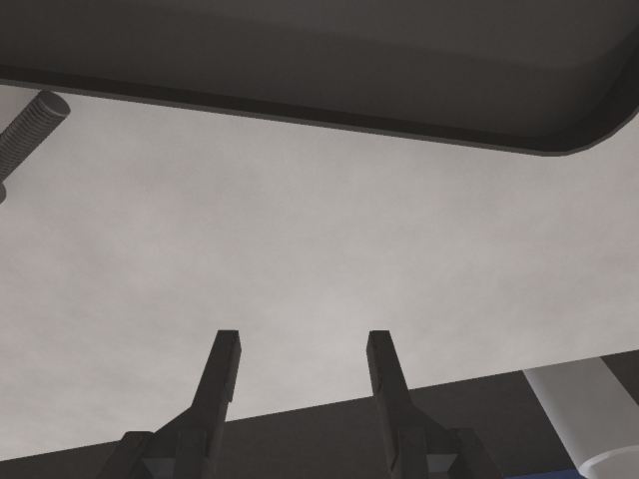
How far apart, point to point, are the spot at (x=527, y=346) and the spot at (x=143, y=250)? Give it in centimeters. Round it.
28 centimetres.
Please tell me the depth of the spot at (x=307, y=10) as seen from the camera. Give it in centimeters. Round it.
13 centimetres.
am i right that the spot at (x=527, y=346) is further from camera than the spot at (x=143, y=250)
(Y/N)
Y.
What's the depth of the spot at (x=67, y=114) in this frame? Give it in centimeters. Round it.
14 centimetres.
How far does the camera sit from the spot at (x=293, y=194)? Give it in centimeters. Round it.
18 centimetres.
depth check: the spot at (x=614, y=187) vs the spot at (x=7, y=42), which is farther
The spot at (x=614, y=187).
If you measured straight from the spot at (x=614, y=187) to the spot at (x=7, y=42) with a ruler, what would you get? Give it in centimeters. Round it.
29 centimetres.
